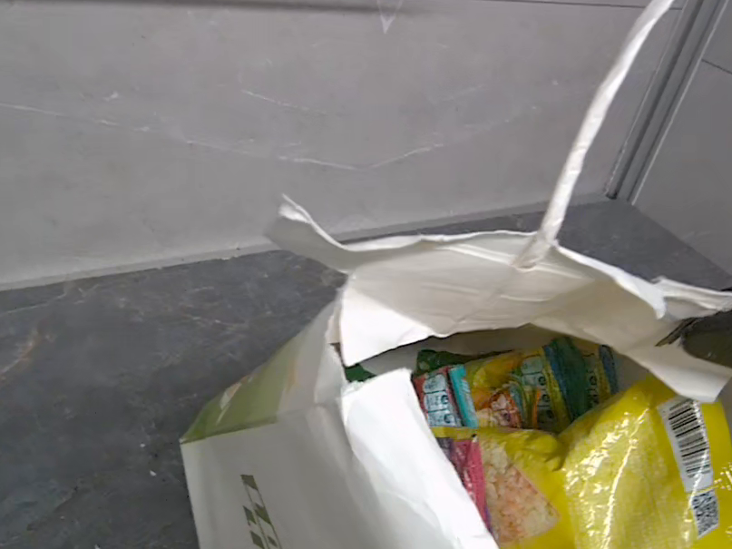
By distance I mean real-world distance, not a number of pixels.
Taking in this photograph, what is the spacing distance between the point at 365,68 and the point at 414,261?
50.1cm

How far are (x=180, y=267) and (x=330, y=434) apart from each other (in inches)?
17.88

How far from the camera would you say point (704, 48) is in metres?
0.809

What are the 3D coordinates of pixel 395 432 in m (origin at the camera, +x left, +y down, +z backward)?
(-0.008, 0.038, -0.154)

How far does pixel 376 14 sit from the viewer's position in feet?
1.949

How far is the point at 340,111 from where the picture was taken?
0.628 meters

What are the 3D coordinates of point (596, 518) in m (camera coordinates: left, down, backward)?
(-0.087, 0.086, -0.223)

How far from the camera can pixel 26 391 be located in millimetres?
437

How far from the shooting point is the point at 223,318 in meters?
0.534

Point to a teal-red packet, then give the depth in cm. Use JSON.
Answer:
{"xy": [442, 397], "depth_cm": 28.6}

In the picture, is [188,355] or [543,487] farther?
[188,355]

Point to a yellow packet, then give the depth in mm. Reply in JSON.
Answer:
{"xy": [651, 532], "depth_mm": 219}

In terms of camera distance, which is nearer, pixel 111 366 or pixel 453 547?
pixel 453 547

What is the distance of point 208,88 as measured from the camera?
1.808 feet

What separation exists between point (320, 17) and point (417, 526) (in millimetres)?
503

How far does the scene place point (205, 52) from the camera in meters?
0.535

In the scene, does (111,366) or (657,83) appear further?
(657,83)

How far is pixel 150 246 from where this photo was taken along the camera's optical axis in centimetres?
59.8

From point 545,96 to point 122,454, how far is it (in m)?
0.604
